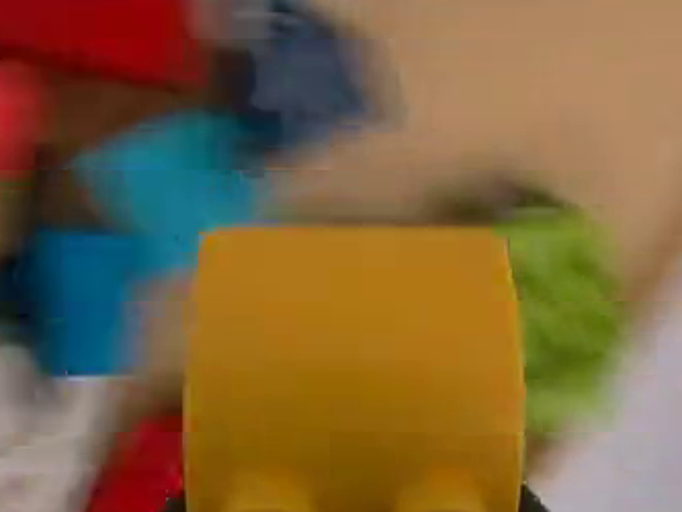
In this picture, how far from the camera is point column 58, row 279?
=> 7 in.
So which is further, point column 623, row 476 or point column 478, row 347?
=> Point column 623, row 476.
Point column 549, row 25 or point column 447, row 269, which one's closer?
=> Point column 447, row 269.
camera to point column 35, row 435 distance pls
=> 8 in.
Estimate the true distance between point column 87, row 332 and point column 623, row 476.
=> 6 in.
What's the length of the vector from point column 549, row 25 to point column 478, row 347?
=> 6 in.
Where along the depth axis is point column 87, row 332, counting from the camera?
=> 7 in.
